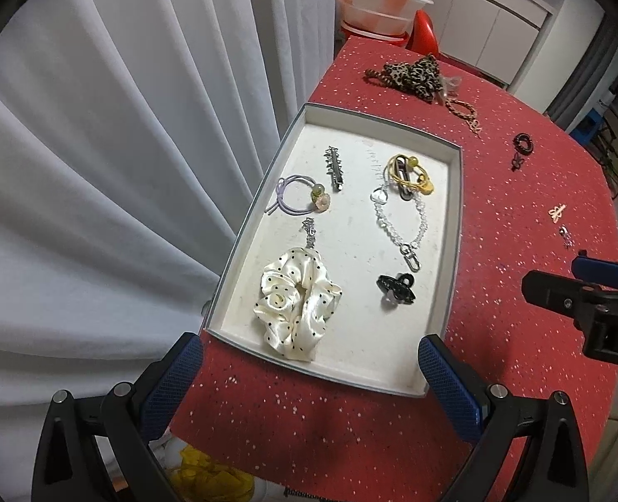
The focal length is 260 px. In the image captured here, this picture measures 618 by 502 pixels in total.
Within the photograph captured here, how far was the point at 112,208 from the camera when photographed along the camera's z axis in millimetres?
260

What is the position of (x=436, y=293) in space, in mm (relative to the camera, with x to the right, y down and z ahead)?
(133, 43, 242)

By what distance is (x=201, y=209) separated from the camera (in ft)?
1.46

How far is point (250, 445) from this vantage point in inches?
8.00

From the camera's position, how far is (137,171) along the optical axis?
0.958 ft

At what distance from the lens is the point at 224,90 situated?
0.37 meters

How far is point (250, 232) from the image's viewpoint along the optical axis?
25.8 centimetres

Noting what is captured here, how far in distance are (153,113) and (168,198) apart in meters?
0.15

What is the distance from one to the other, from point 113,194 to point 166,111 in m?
0.14

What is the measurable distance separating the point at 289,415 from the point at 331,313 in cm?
11.2

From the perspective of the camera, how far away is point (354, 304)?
24.3 centimetres

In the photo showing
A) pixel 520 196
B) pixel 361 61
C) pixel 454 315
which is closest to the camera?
pixel 454 315

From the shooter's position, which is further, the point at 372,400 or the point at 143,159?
the point at 143,159

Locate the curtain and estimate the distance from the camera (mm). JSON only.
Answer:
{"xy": [119, 164], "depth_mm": 262}

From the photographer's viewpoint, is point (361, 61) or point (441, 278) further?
point (361, 61)

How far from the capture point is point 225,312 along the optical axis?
0.804 ft

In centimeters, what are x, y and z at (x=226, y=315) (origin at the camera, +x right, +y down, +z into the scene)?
(-8.4, 6.5, 24.6)

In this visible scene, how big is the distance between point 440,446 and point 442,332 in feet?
0.46
